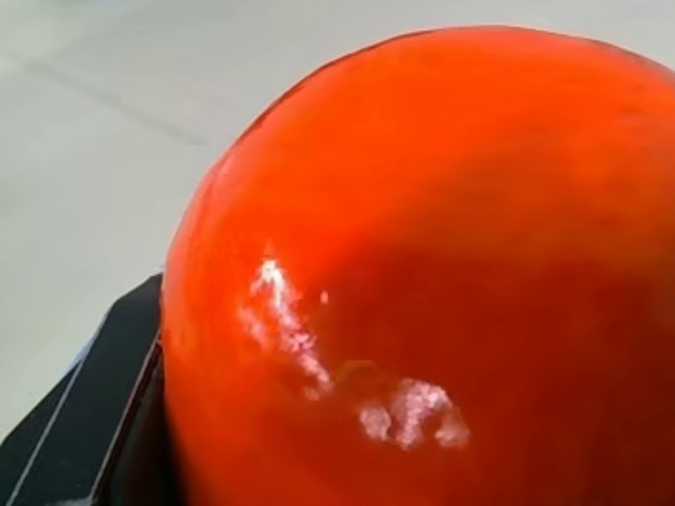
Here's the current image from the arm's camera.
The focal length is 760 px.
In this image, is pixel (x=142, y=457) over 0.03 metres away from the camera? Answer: Yes
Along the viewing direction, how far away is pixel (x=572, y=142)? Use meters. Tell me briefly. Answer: Somewhere near 0.059 metres.
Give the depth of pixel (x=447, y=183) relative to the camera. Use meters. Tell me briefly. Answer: I'd say 0.058 metres.
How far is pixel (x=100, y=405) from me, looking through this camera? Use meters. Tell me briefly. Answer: Looks like 0.066 metres.
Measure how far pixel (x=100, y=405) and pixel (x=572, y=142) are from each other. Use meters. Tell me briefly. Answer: That's roughly 0.045 metres.
